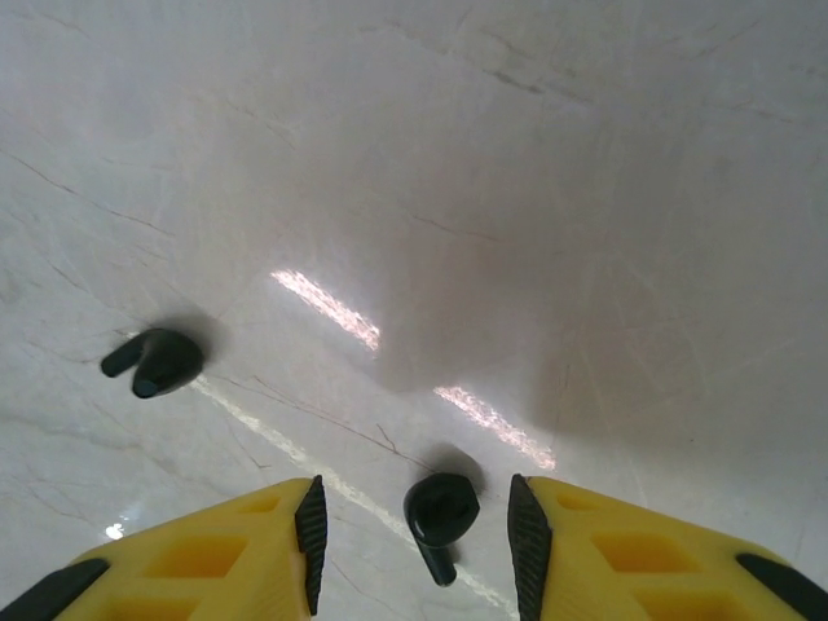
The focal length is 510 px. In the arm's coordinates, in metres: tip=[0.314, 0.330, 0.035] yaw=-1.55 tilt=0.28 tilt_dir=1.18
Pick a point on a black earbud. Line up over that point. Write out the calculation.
Black earbud: pixel (441, 505)
Going straight down, the gripper lands at: (440, 439)
Error right in the picture ~ 0.002 m
Error up in the picture ~ -0.012 m
Picture right, in the arm's axes = (cos(yaw), sin(yaw)) = (cos(-1.55), sin(-1.55)) = (0.021, -1.000)
Picture up, in the arm's axes = (-sin(yaw), cos(yaw)) = (1.000, 0.021)
Move = error right * picture right + error up * picture up = 0.002 * (0.021, -1.000) + (-0.012) * (1.000, 0.021) = (-0.012, -0.002) m
Goal = tip + move = (0.314, 0.330) + (-0.012, -0.002) = (0.302, 0.328) m
Distance to move = sqrt((-0.012)**2 + (-0.002)**2) = 0.012 m
Already lined up (within 0.02 m)? 0.012 < 0.02, so yes
